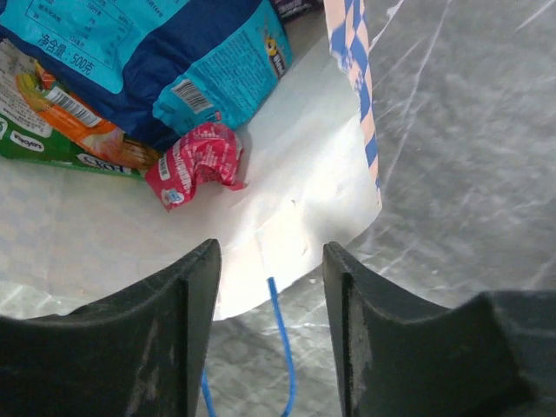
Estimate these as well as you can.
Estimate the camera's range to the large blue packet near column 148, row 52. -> 24.8 cm.
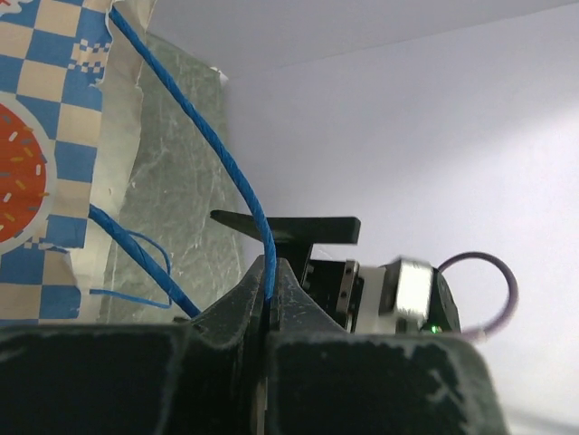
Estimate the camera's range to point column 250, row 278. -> 11.4 cm.
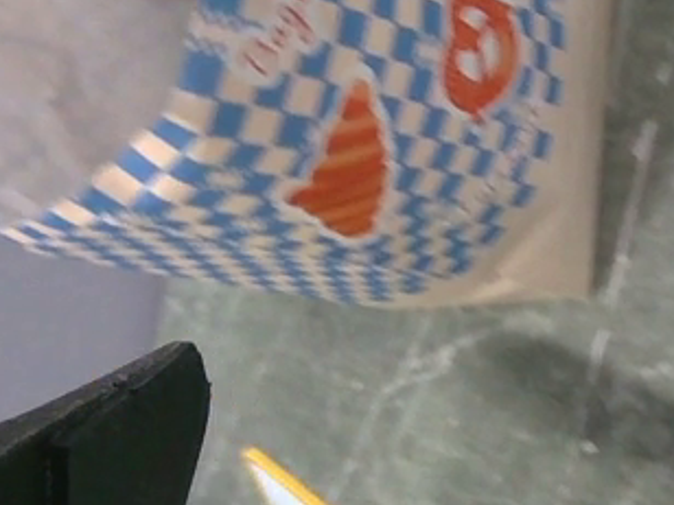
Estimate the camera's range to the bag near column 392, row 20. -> 28.2 cm.
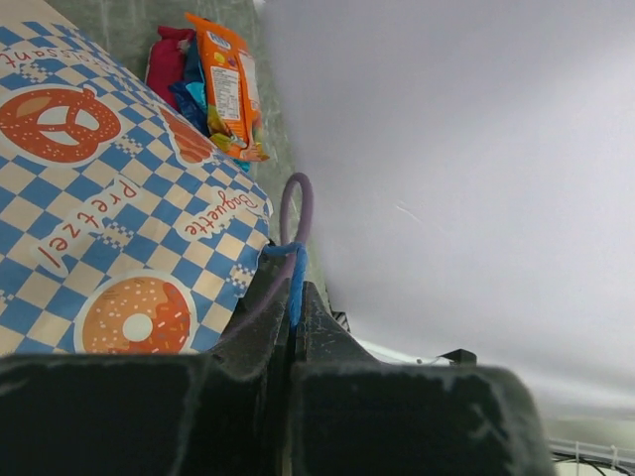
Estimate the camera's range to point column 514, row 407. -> 3.2 cm.
